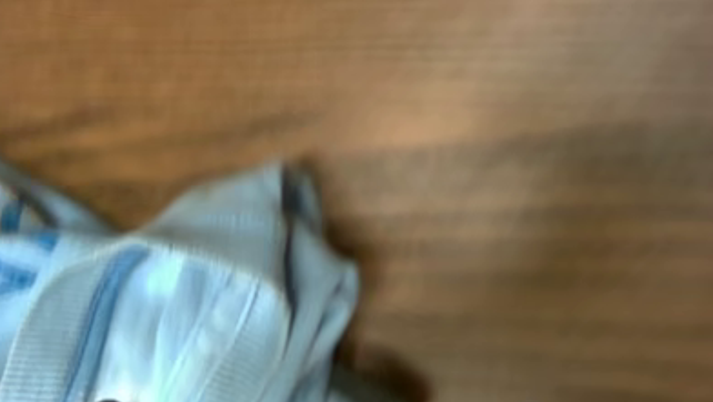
Can you tell how far the point at (x=562, y=19) is from the camera?
=> approximately 145 millimeters
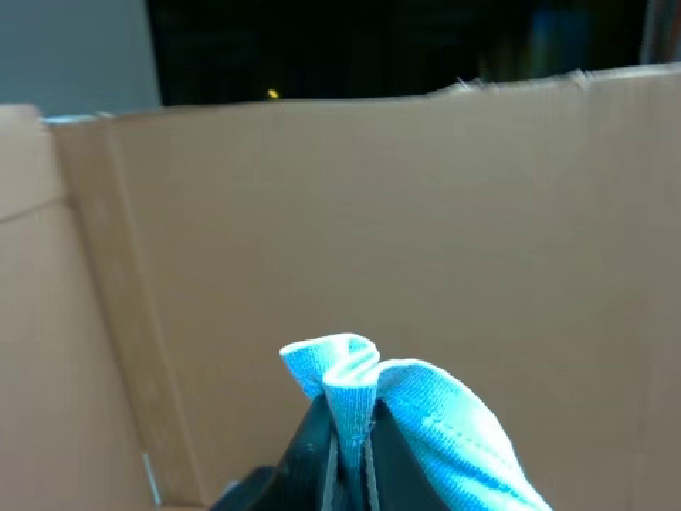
Can you tell how far the point at (x=609, y=58) is from the camera?
=> approximately 2253 millimeters
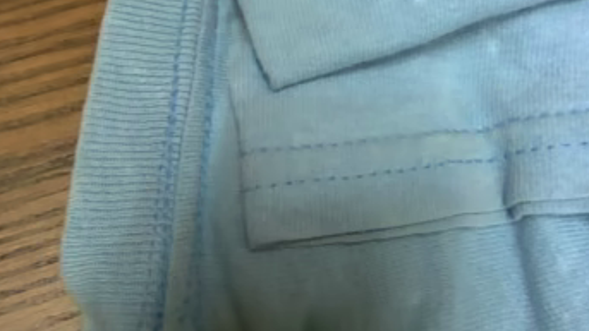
Can you tell how far the point at (x=47, y=0) is from the camera?
=> approximately 115 millimeters
